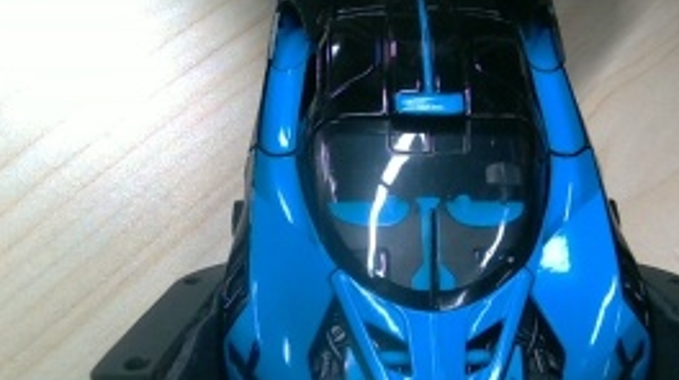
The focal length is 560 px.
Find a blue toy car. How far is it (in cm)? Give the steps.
Location: (435, 314)
Edges: (235, 251), (626, 251)
Apparent size = 626 − 235 = 391 px
True size ≈ 5.8 cm
Depth = focal length × true size / apparent size = 560 × 5.8 / 391 = 8.3 cm
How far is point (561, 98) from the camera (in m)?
0.10
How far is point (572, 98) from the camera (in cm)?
9.7
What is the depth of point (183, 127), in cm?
13.8
